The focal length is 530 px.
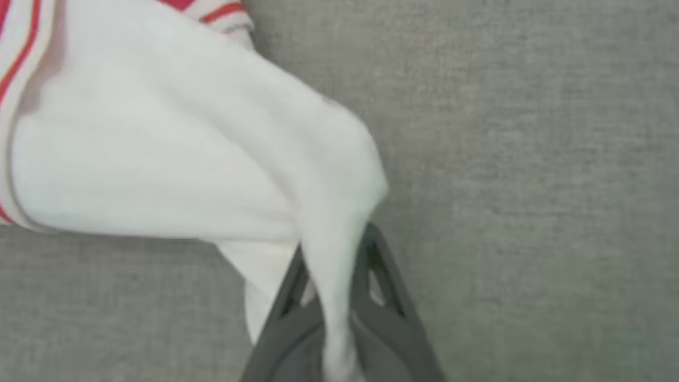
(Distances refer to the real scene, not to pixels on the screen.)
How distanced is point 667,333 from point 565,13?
0.089 m

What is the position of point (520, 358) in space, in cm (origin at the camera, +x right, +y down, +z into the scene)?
(4.3, 4.0, 12.5)

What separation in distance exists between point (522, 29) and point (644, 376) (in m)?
0.095

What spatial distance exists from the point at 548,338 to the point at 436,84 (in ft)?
0.241

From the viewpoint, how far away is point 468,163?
14.1 centimetres

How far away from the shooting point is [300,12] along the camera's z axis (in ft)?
0.541

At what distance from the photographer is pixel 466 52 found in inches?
5.93

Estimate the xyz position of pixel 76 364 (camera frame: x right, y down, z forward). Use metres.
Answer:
(-0.076, 0.050, 0.149)

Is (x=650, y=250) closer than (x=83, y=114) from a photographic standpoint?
Yes

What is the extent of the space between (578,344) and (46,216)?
146mm

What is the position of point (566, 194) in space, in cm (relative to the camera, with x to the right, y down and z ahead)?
(5.7, 0.1, 13.3)

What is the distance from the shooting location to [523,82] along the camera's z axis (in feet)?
0.475

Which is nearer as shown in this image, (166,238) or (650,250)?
(650,250)

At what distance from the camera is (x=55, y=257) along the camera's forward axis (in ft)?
0.522

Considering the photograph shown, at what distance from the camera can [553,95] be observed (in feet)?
0.466

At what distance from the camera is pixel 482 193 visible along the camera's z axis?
0.138 metres

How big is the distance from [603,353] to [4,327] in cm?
16.7

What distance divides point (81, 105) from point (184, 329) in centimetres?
7.1

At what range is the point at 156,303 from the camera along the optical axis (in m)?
0.148

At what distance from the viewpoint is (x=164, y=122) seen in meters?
0.143

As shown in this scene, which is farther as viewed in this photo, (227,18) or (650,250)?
(227,18)
